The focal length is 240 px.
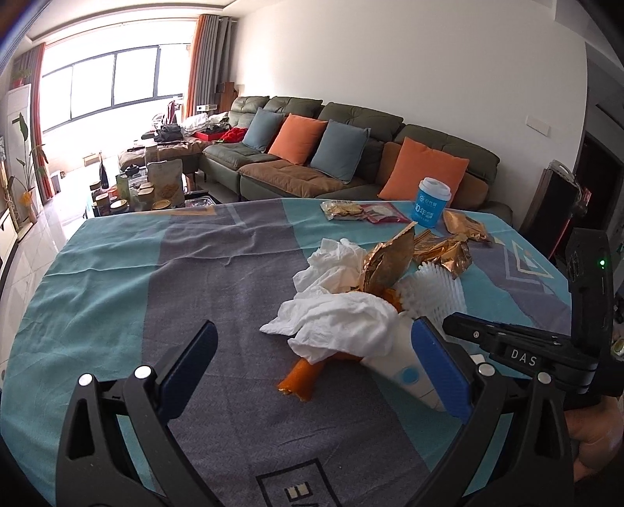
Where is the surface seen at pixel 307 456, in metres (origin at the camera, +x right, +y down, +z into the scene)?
(-0.004, 0.122, 0.105)

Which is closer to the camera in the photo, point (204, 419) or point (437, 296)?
point (204, 419)

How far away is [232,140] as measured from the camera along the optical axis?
7.116 feet

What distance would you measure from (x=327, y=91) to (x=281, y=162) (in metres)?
0.940

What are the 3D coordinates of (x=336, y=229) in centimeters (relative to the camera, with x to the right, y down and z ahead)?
(3.1, -3.2, 32.8)

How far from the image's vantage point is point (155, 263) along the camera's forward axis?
0.706 feet

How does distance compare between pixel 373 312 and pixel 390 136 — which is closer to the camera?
pixel 373 312

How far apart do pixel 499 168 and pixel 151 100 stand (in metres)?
5.437

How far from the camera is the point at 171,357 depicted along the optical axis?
2.79 inches

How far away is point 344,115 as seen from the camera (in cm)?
166.4

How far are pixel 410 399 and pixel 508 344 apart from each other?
8.2cm

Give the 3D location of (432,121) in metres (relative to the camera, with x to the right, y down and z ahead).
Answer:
(0.852, -0.950, 1.386)

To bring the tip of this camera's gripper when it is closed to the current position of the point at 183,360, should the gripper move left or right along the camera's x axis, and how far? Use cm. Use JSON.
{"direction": "left", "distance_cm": 4.7}

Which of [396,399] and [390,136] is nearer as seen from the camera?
[396,399]

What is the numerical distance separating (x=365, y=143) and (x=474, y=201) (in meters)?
0.767

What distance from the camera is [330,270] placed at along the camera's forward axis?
219mm

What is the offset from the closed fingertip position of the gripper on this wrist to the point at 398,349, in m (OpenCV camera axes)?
(0.052, 0.024, 0.001)

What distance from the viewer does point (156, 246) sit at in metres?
0.236

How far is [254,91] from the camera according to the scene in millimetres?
2603

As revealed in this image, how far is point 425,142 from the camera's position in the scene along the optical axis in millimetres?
1320

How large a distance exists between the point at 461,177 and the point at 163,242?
1356 mm

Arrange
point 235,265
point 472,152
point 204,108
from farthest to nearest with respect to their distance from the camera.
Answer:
1. point 204,108
2. point 472,152
3. point 235,265

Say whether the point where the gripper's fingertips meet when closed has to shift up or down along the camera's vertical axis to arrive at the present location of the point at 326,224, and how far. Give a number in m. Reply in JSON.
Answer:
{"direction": "up", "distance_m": 0.075}

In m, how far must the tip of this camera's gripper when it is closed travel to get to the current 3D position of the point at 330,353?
0.032

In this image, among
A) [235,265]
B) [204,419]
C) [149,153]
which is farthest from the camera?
[149,153]

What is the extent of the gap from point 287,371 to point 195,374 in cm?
9.0

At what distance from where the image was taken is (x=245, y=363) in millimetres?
155
